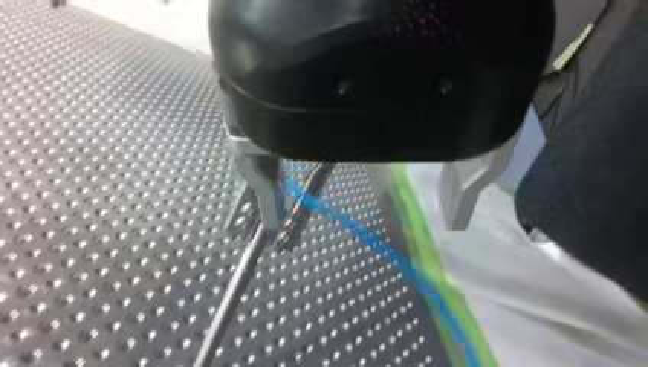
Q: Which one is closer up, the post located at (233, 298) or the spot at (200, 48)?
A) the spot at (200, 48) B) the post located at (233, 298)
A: B
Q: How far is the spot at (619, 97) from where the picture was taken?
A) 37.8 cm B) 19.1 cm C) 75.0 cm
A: C
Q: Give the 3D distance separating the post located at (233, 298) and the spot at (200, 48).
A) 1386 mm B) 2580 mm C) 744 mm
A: C
